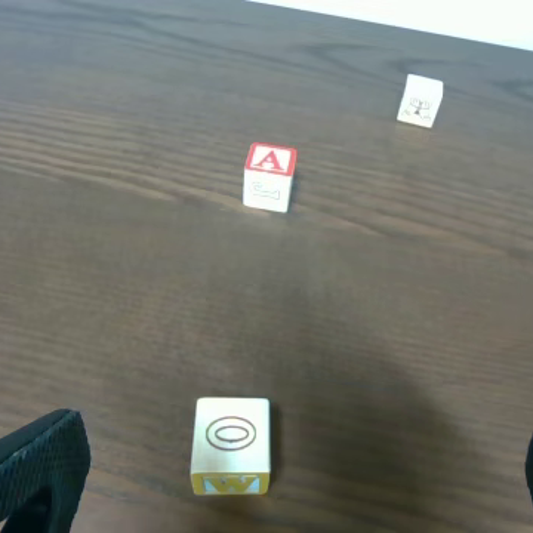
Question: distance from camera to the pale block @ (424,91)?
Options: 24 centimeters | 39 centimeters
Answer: 39 centimeters

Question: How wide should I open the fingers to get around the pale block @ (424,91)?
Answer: 3 centimeters

